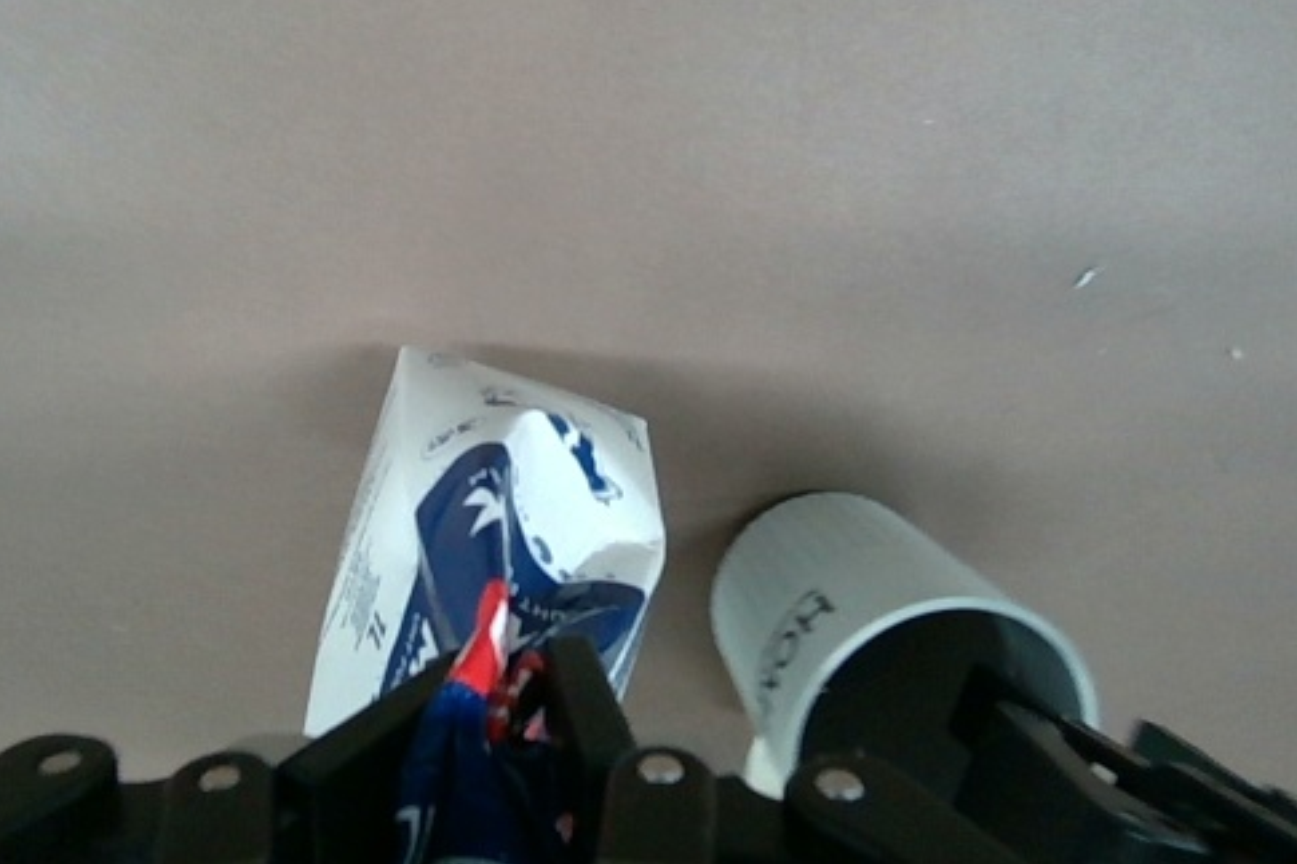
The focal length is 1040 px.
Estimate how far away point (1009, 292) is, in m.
0.34
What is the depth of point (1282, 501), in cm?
36.1
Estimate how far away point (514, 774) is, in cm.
13.1
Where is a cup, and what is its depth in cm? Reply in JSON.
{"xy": [854, 624], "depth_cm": 26.6}
